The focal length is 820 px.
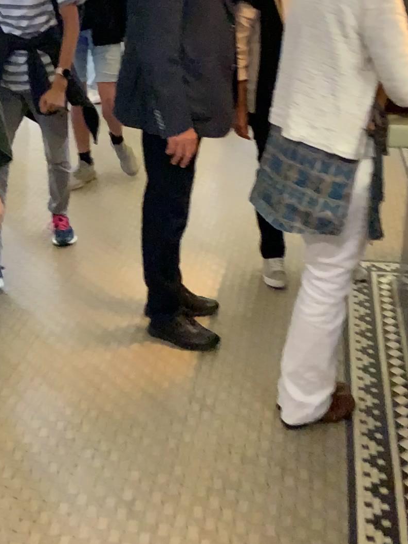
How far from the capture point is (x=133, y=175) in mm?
4641

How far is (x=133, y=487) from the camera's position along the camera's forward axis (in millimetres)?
2332

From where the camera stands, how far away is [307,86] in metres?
2.12

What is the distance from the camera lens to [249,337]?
3.12 metres

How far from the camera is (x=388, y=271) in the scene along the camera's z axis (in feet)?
11.7

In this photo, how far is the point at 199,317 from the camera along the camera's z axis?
3201 millimetres

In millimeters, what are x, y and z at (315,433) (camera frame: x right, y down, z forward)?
(343, 496, 2573)

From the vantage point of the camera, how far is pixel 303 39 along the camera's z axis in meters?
2.10

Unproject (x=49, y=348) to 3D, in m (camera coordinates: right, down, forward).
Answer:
(-0.56, 0.28, 3.02)

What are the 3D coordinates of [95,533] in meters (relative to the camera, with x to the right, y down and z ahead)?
(-0.28, 0.67, 2.17)

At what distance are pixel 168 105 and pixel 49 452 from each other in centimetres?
110

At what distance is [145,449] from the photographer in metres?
2.49

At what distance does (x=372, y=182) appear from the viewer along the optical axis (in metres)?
2.19

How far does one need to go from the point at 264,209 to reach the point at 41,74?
147cm
